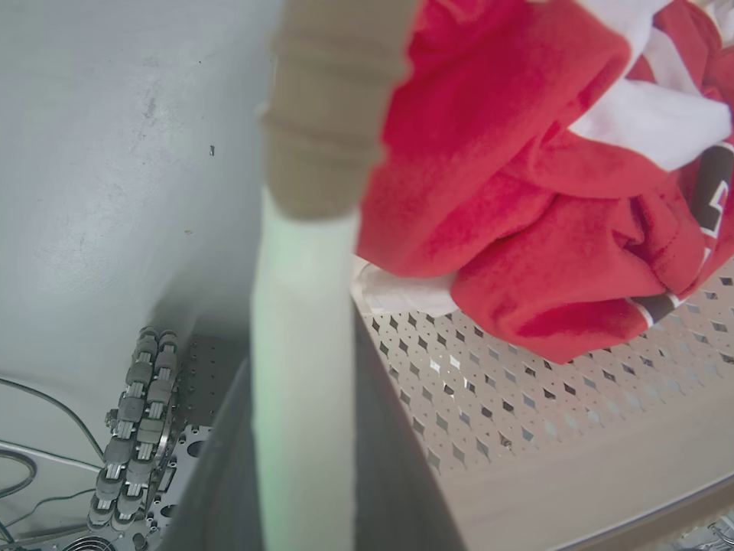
The scene depth at point (620, 326) is 20.4 centimetres.
The estimated depth of point (664, 253) from the camera is 18.7 centimetres.
From the look of it, point (90, 163) is 27.3 centimetres from the camera.
Depth-wise, point (27, 490) exceeds point (69, 187) by 12.6 centimetres.
